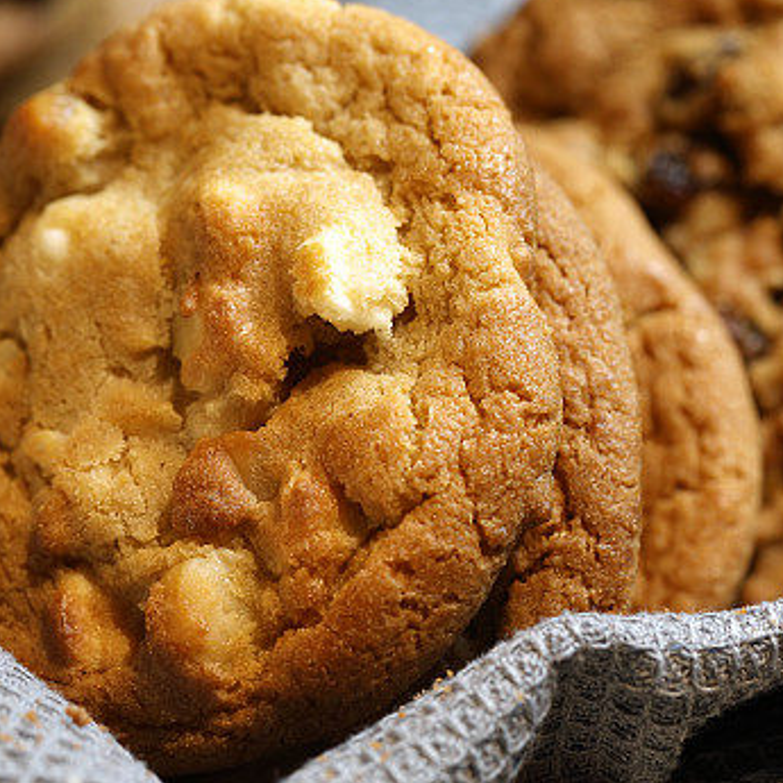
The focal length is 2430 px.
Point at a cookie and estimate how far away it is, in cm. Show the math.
Position in the image: (221, 373)
Edges: (91, 713), (364, 12)
Apparent span = sqrt((364 - 91)^2 + (713 - 12)^2) = 752 px
Physical span: about 8.2 cm
Depth = focal length * physical span / apparent span = 2430 * 8.2 / 752 = 26.5 cm
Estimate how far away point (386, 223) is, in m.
0.260
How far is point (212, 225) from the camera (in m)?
0.260
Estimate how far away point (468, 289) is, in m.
0.255
